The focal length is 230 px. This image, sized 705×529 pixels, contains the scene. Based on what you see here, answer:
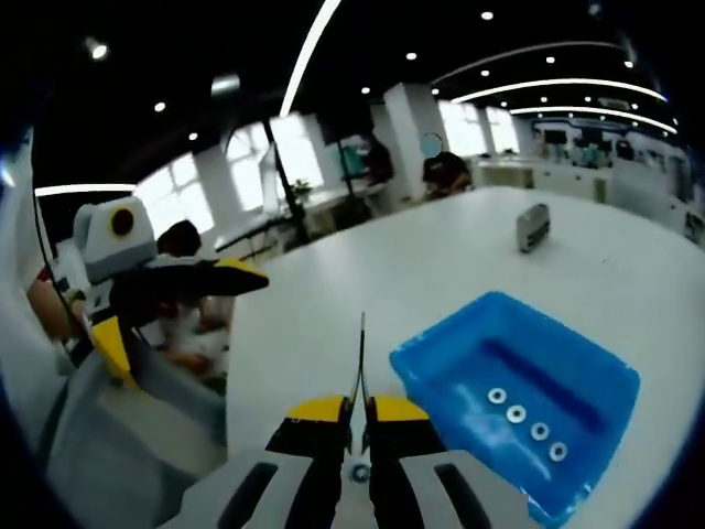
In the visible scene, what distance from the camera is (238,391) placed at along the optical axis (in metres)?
0.231

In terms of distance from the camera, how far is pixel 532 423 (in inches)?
4.47

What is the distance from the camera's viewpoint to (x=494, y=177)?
7.717ft

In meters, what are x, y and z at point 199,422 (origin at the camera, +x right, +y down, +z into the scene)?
(-0.164, 0.149, 0.172)

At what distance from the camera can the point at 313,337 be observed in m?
0.298

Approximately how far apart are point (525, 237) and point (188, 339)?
3.622 feet

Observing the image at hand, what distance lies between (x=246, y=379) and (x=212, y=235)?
164.68 inches

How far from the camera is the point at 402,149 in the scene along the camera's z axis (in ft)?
11.691

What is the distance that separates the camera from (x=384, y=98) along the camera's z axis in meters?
3.171

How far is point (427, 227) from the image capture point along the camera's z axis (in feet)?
1.920

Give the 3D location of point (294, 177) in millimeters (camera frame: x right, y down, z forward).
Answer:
(-1074, -1828, 3739)

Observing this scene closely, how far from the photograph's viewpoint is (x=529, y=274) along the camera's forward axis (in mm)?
282

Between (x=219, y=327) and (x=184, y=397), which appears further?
(x=219, y=327)

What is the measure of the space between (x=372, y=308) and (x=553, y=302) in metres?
0.252

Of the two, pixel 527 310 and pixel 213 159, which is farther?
pixel 213 159

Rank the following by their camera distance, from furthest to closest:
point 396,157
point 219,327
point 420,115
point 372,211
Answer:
point 396,157 → point 420,115 → point 372,211 → point 219,327

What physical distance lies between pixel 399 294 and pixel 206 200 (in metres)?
4.238

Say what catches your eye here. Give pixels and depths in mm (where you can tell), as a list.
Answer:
- thin tweezers (361,357)
- container (519,380): 150 mm
